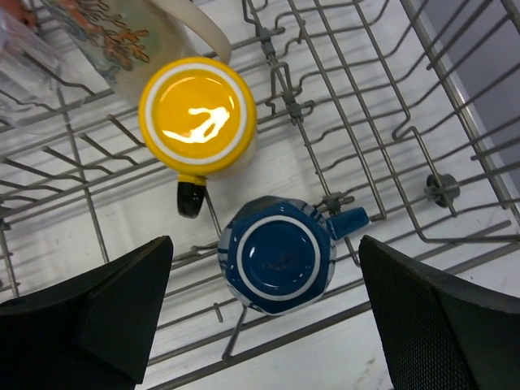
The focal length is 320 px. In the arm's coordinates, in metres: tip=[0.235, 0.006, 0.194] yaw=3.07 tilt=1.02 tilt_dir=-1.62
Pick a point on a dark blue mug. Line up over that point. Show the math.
Dark blue mug: at (280, 264)
Spot straight below the gripper: (265, 239)
Error right in the picture: about 0.009 m
Error up in the picture: about -0.014 m
Picture right, in the arm's axes = (cos(yaw), sin(yaw)) = (cos(3.07), sin(3.07)) = (-0.997, 0.072)
Picture up, in the arm's axes = (-sin(yaw), cos(yaw)) = (-0.072, -0.997)
Move = error right * picture right + error up * picture up = 0.009 * (-0.997, 0.072) + (-0.014) * (-0.072, -0.997) = (-0.008, 0.015) m
Goal = tip + move = (0.235, 0.006) + (-0.008, 0.015) = (0.227, 0.021) m
Length of the move = sqrt((-0.008)^2 + 0.015^2) = 0.017 m
Lined up already (within 0.02 m)? 0.017 < 0.02, so yes
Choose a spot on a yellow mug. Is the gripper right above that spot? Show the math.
Yellow mug: at (197, 110)
Spot straight below the gripper: (265, 239)
Error right in the picture: about -0.047 m
Error up in the picture: about 0.088 m
Picture right, in the arm's axes = (cos(yaw), sin(yaw)) = (cos(3.07), sin(3.07)) = (-0.997, 0.072)
Picture up, in the arm's axes = (-sin(yaw), cos(yaw)) = (-0.072, -0.997)
Move = error right * picture right + error up * picture up = -0.047 * (-0.997, 0.072) + 0.088 * (-0.072, -0.997) = (0.041, -0.091) m
Goal = tip + move = (0.235, 0.006) + (0.041, -0.091) = (0.276, -0.085) m
Length of the move = sqrt(0.041^2 + (-0.091)^2) = 0.100 m
Lined up (within 0.02 m)? 0.100 >= 0.02, so no
